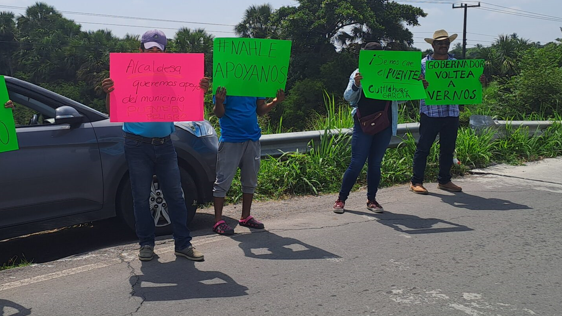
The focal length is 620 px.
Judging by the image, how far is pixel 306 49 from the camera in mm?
54133

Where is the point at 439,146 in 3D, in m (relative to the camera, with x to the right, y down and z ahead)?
(2.22, -0.17, 8.96)

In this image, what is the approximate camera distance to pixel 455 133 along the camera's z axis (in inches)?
298

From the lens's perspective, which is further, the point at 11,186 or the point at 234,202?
the point at 234,202

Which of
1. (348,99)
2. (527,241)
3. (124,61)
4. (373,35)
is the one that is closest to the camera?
(124,61)

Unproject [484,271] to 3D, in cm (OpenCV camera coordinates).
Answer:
(147, 82, 468)

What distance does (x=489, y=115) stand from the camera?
11942 mm

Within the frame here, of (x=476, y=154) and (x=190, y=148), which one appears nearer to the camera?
(x=190, y=148)

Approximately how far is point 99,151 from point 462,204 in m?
4.00

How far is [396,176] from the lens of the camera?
8.54m

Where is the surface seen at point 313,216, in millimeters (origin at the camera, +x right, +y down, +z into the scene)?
(333, 602, 6486)

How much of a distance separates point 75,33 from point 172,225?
249 feet

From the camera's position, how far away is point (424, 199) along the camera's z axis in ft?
24.0

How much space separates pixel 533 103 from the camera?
13551 mm

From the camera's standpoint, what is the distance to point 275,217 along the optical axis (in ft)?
21.4

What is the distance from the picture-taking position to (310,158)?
326 inches

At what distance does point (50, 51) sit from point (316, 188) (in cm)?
6494

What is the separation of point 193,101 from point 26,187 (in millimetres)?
1576

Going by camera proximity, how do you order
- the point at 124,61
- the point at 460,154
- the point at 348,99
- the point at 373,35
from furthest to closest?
the point at 373,35, the point at 460,154, the point at 348,99, the point at 124,61

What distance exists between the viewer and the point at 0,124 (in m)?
4.06

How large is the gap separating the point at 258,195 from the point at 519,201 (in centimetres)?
296

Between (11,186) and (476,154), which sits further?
(476,154)

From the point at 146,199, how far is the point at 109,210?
0.89 metres
